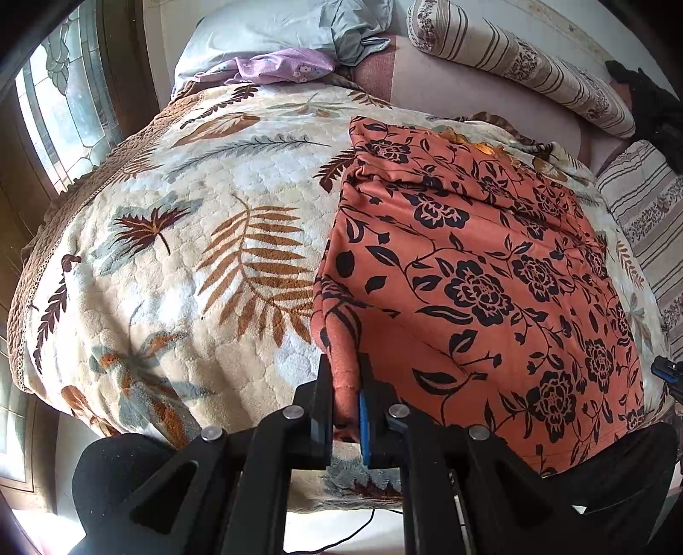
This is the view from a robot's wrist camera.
what depth is pixel (512, 371) at
approx. 182mm

How far does the camera sit from pixel (239, 138)?
approx. 362mm

Compute the norm of the vector from pixel (287, 430) to pixel (243, 419).
approx. 115mm

Can you tell how much farther the camera is from pixel (345, 253) than from pixel (287, 430)?
approx. 167mm

